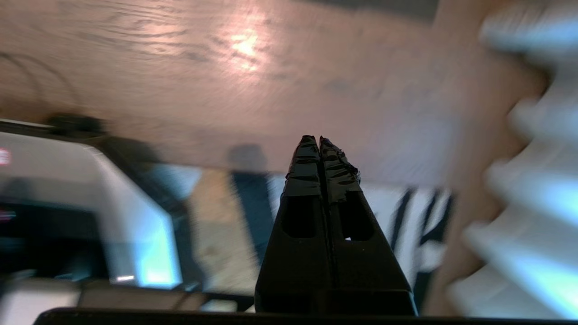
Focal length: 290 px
Which of point (442, 83) or point (97, 52) is the shorter distance from the camera?
Options: point (97, 52) | point (442, 83)
point (97, 52)
i need the depth for point (389, 189)
Options: 155.8cm | 73.6cm
73.6cm
Would you say point (121, 89) sits under 30cm away from the camera?
Options: No | Yes
No
